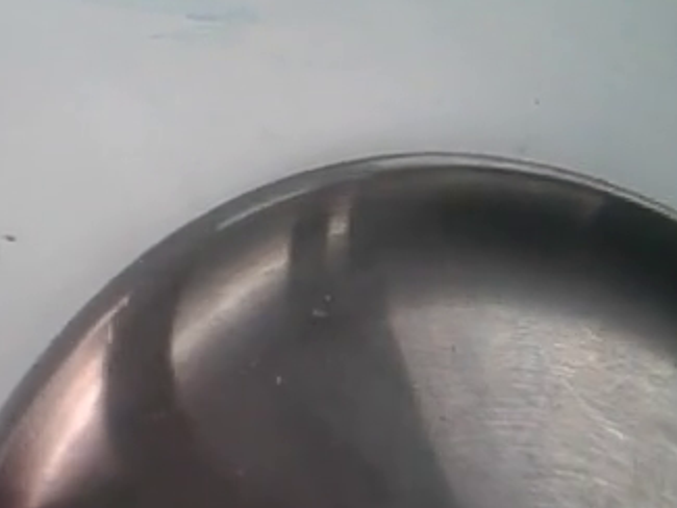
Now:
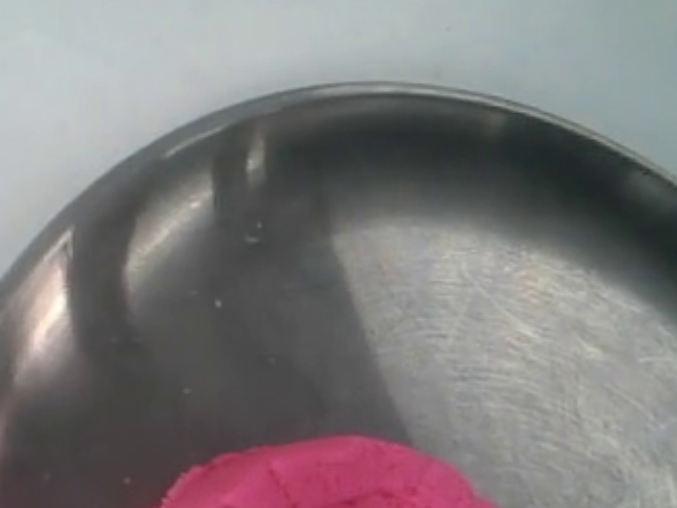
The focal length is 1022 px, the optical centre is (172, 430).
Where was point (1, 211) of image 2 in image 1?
[55, 269]
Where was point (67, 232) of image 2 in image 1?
[125, 295]
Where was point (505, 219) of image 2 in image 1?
[591, 306]
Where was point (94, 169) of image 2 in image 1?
[157, 230]
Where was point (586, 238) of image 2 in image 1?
out of view
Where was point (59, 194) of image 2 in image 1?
[118, 254]
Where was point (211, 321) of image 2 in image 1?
[271, 399]
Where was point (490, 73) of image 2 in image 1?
[580, 150]
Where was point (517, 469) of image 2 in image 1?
out of view
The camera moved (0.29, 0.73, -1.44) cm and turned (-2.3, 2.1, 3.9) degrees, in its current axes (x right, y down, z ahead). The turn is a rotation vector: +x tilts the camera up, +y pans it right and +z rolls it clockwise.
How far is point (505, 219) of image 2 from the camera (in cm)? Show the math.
In image 1: (591, 306)
Lens distortion: small
Corrected for the turn = (591, 306) rotated by (2.3, -2.1, -3.9) degrees = (540, 239)
Shift in x = 540 - 505 = 35 px
Pixels from centre = 540 - 172 = 368 px
Depth = (focal length * move right - pixels from centre * move ahead) / shift = (1022 * 0.29 - 368 * (-1.44)) / 35 = (296.38 - (-529.92)) / 35 = 826.3 / 35 = 23.6 cm
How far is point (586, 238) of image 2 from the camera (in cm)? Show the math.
In image 1: out of view, so can't triangulate
Estimated depth: about 25.1 cm
